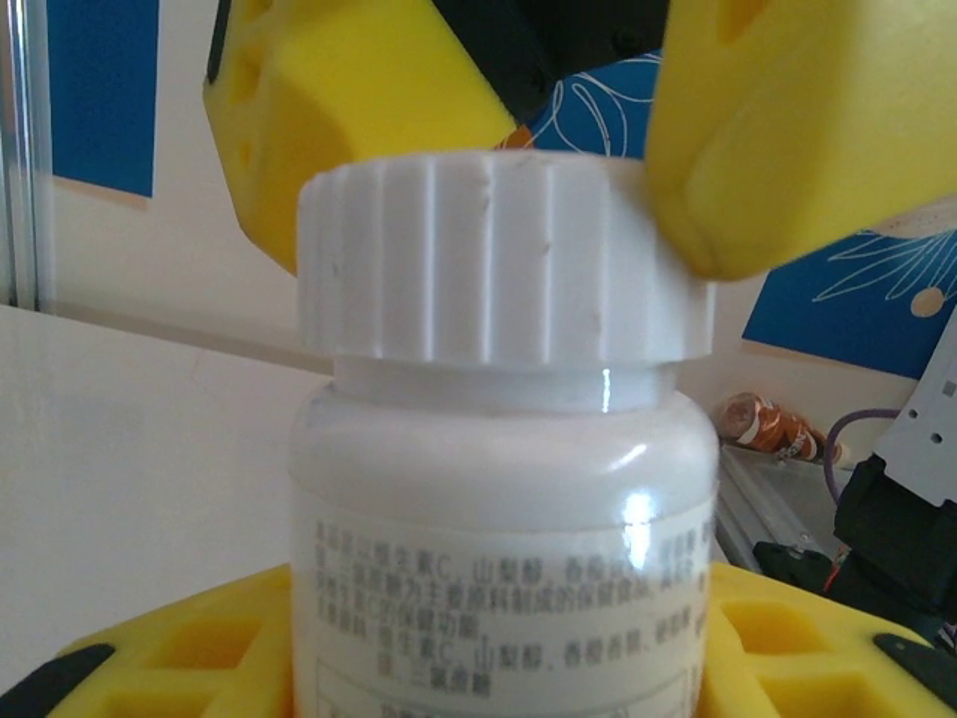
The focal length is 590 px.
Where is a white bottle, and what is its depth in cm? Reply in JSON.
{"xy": [503, 467], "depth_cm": 4.4}
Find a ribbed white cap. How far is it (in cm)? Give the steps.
Location: (516, 261)
Edge pixels: (505, 151), (505, 367)
Apparent size = 367 − 151 = 216 px
Actual size ≈ 1.6 cm
Distance = focal length × actual size ÷ apparent size = 590 × 1.6 ÷ 216 = 4.4 cm
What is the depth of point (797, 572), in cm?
47.5
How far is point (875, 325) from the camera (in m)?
0.66
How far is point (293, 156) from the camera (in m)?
0.09
